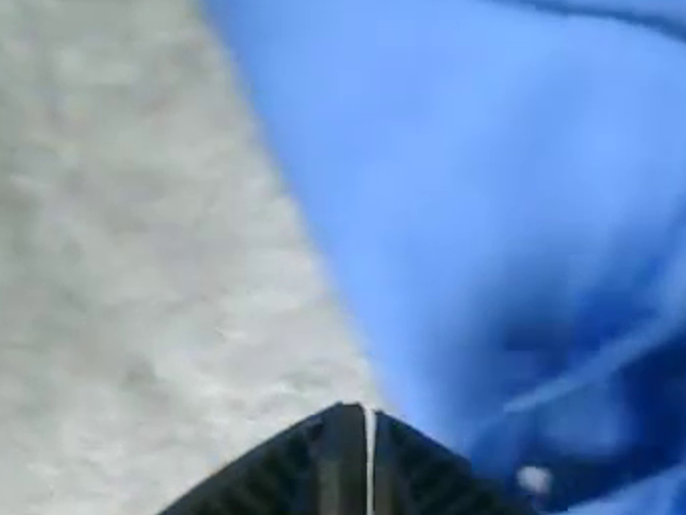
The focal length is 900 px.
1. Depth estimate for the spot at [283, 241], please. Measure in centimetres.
16.9
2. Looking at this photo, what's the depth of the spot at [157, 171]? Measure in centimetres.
16.5
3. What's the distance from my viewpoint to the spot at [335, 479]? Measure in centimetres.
11.8
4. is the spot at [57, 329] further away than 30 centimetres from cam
nope
